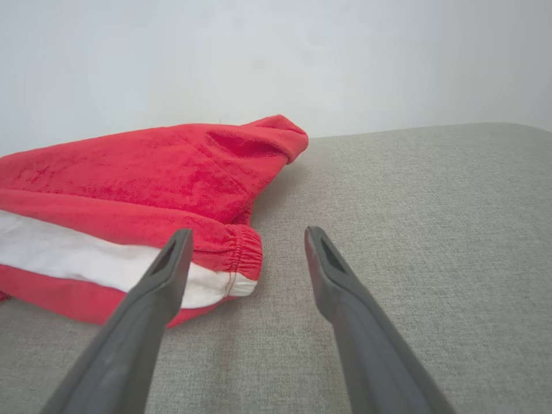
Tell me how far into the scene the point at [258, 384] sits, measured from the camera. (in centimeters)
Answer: approx. 13.8 centimeters
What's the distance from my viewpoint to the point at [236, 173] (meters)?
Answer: approx. 0.218 meters
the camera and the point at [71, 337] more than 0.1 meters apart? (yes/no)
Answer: yes
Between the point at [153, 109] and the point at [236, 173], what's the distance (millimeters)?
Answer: approx. 461 millimeters
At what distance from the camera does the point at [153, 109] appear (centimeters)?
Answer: approx. 58.1 centimeters
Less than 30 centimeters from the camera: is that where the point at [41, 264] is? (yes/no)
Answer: yes
